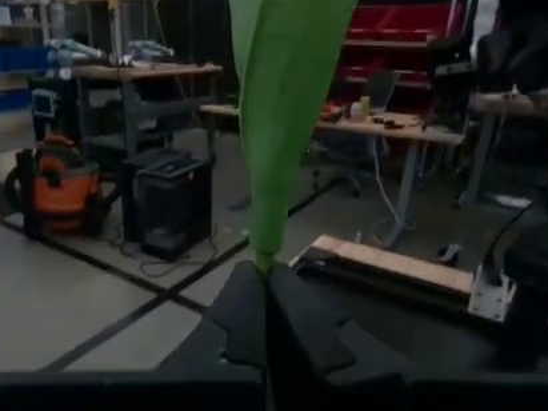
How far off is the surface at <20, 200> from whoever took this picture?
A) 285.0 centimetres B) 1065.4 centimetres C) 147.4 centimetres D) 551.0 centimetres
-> A)
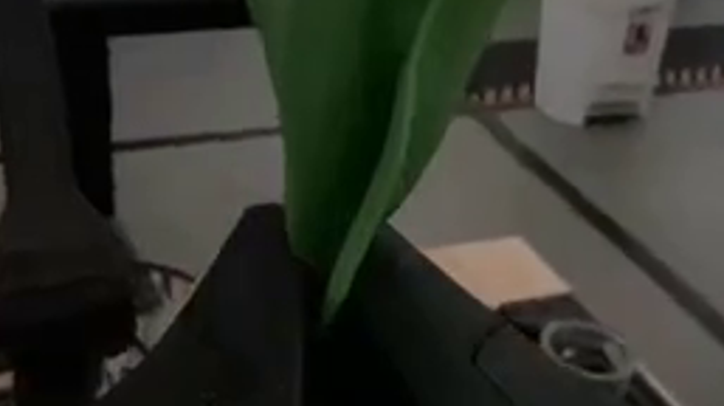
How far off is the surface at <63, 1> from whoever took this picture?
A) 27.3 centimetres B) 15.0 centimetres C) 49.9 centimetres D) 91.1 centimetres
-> D)
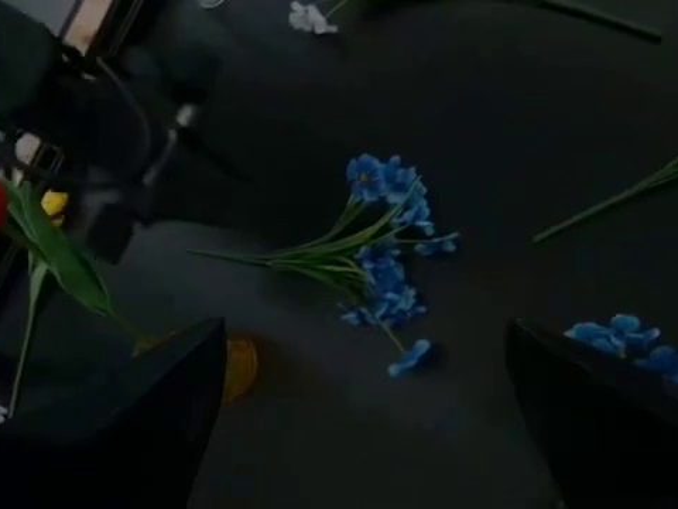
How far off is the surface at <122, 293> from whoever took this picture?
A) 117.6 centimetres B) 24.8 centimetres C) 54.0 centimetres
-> C)
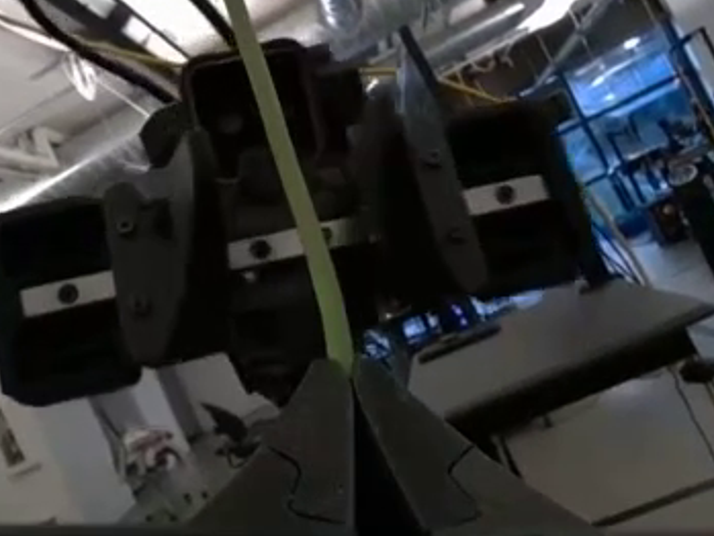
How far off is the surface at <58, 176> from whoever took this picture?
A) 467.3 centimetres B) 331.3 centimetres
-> A)
